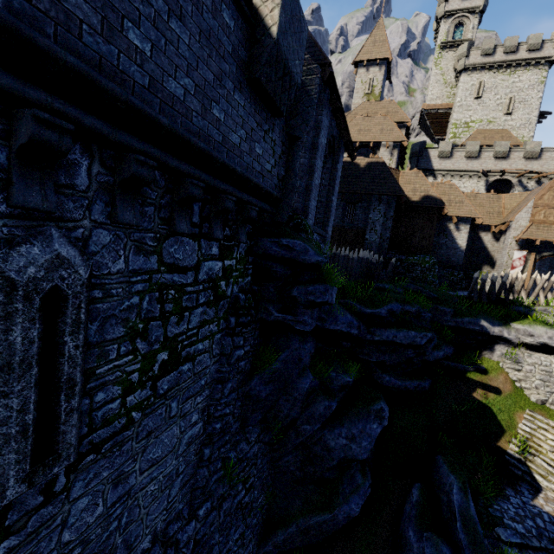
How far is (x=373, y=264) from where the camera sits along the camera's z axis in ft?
55.0

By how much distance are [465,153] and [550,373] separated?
30213 millimetres

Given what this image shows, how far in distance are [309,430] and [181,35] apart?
10.6m

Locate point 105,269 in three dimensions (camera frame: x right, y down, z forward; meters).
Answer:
(-2.14, -0.09, 3.46)

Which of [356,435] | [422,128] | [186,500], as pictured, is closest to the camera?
[186,500]

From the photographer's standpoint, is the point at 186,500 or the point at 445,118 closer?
the point at 186,500

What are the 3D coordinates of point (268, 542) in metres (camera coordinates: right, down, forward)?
(-0.27, 8.75, 9.13)

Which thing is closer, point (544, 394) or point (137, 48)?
point (137, 48)

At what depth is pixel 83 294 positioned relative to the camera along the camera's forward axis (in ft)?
10.2

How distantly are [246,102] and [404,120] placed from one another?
27715mm

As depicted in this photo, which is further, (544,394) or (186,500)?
(544,394)

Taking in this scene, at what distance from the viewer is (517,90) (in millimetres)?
37156

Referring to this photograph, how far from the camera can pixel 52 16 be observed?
2236mm

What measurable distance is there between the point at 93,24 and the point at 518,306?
71.2 ft

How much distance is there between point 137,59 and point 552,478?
19179 mm

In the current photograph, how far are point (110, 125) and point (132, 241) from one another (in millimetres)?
1415

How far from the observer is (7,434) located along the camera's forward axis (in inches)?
105

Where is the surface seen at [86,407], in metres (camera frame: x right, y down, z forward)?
(-2.43, 1.67, 3.54)

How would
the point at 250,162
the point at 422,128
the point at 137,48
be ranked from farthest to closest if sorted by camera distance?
the point at 422,128
the point at 250,162
the point at 137,48

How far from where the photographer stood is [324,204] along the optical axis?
12.9m

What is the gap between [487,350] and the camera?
1558 centimetres

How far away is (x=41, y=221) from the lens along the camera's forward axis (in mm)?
2742

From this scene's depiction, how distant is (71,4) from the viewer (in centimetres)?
234
